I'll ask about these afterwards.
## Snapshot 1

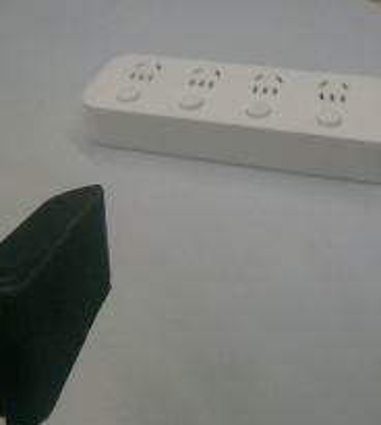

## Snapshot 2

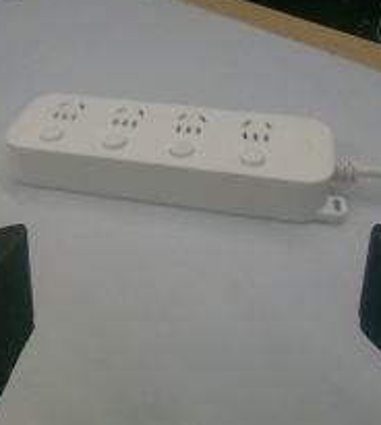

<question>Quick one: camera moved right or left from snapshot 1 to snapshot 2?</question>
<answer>right</answer>
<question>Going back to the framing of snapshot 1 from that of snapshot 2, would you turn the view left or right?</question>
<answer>left</answer>
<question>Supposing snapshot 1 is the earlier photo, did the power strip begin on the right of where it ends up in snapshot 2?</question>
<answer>yes</answer>
